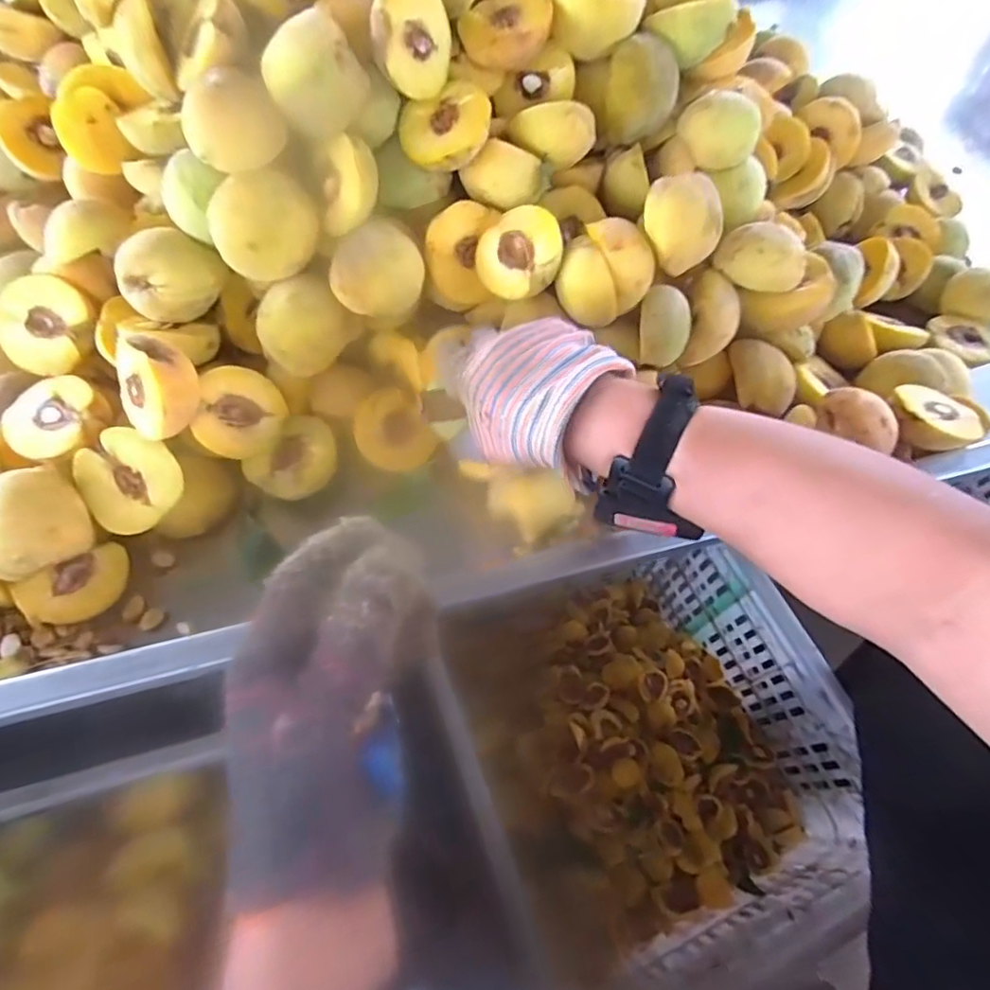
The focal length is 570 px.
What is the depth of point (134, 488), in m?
0.39
